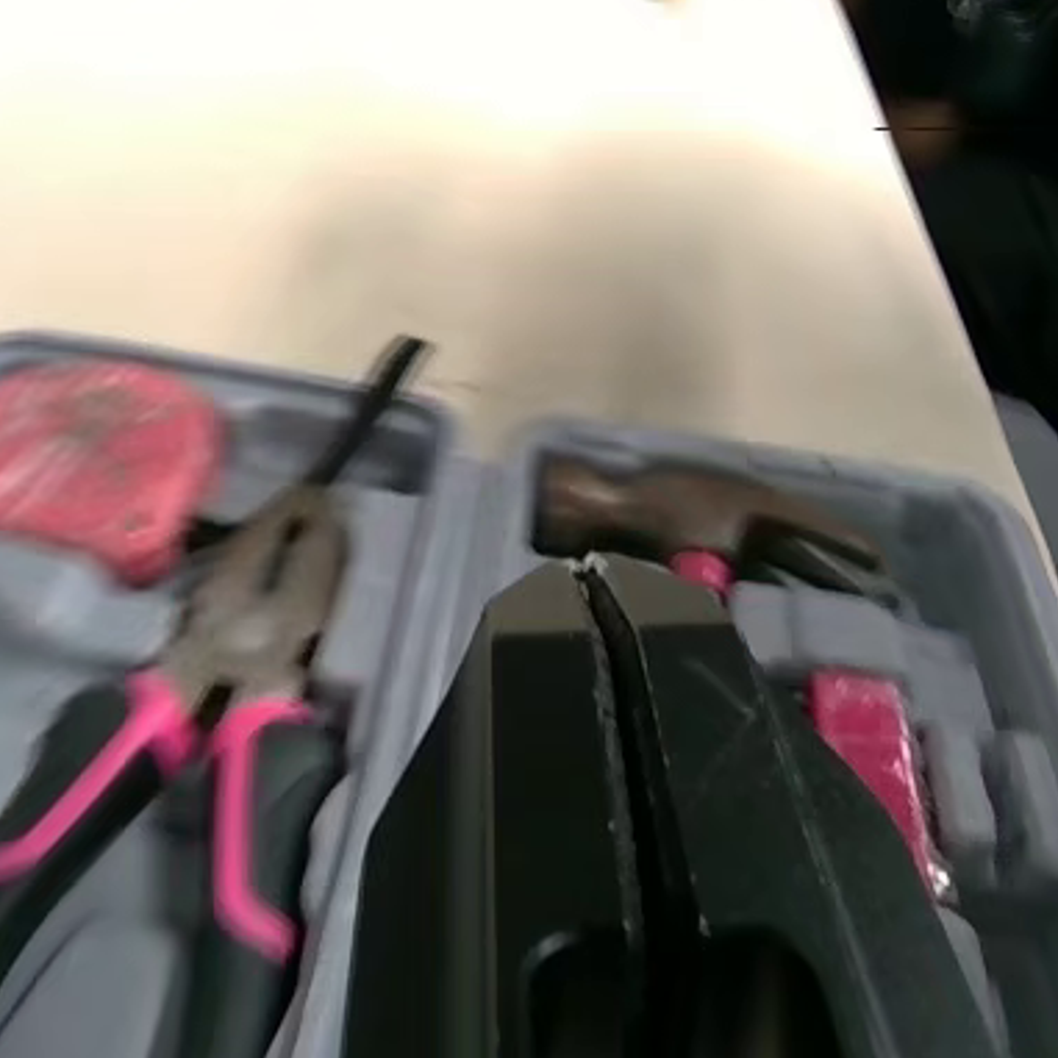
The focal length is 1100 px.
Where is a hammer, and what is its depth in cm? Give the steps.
Location: (706, 520)
Endpoints: (540, 489), (887, 576)
Size in the image = sqrt((887 - 540)**2 + (576 - 489)**2) = 358 px
True size ~ 7.7 cm
Distance = focal length * true size / size in the image = 1100 * 7.7 / 358 = 23.7 cm
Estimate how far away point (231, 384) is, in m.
0.254
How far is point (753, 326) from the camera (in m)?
0.341
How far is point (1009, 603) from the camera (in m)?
0.230
